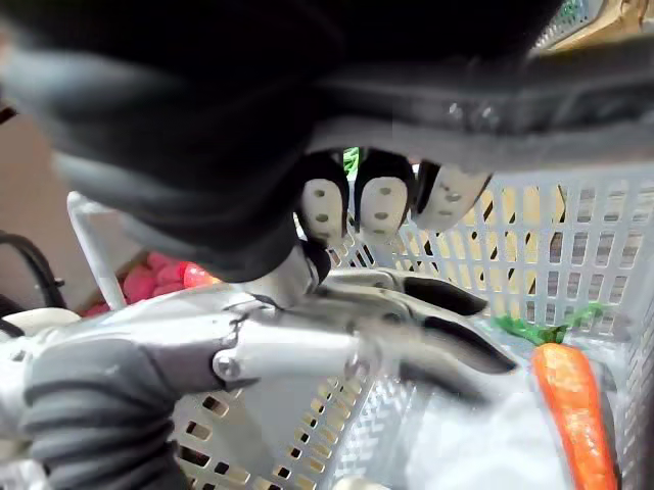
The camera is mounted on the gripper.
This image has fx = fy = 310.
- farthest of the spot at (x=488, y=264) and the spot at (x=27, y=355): The spot at (x=488, y=264).
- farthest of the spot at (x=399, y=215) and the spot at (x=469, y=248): The spot at (x=469, y=248).
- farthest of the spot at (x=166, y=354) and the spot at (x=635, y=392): The spot at (x=635, y=392).
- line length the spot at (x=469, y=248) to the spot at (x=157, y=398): 25.0 cm.
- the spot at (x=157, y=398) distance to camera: 11.5 cm.
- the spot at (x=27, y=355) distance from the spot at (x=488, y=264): 29.9 cm.
